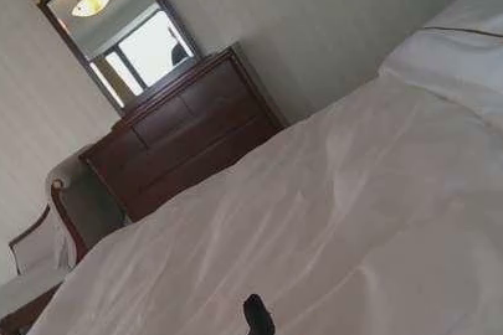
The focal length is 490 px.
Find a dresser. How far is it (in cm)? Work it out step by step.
Position in the image: (211, 116)
Endpoints: (108, 188), (255, 84)
Size in the image = √((255 − 108)² + (188 − 84)²) = 180 px
True size ≈ 112.9 cm
Depth = focal length × true size ÷ size in the image = 490 × 112.9 ÷ 180 = 307.3 cm
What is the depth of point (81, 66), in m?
3.254
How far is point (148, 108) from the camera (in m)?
2.874
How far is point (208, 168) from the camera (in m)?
2.991
